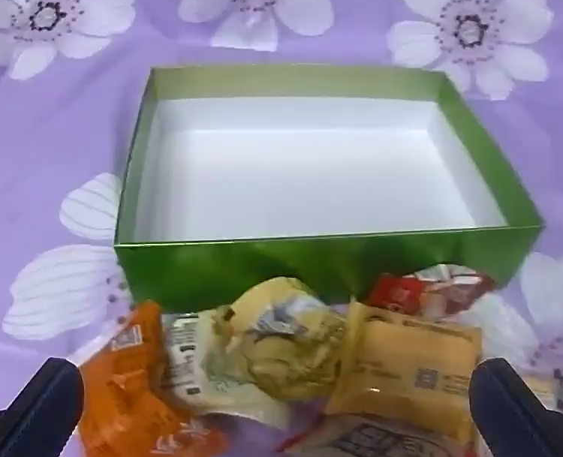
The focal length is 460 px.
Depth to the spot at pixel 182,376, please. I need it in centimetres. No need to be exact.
The camera is 23 centimetres from the spot at pixel 182,376.
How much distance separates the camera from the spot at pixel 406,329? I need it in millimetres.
Somewhere near 262 millimetres.
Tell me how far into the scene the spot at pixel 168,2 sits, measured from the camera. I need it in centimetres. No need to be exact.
55 centimetres.
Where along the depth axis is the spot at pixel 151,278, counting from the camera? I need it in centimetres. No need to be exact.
About 26 centimetres from the camera.
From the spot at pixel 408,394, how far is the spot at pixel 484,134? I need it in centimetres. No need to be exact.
That's roughly 22 centimetres.
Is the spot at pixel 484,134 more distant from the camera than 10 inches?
Yes
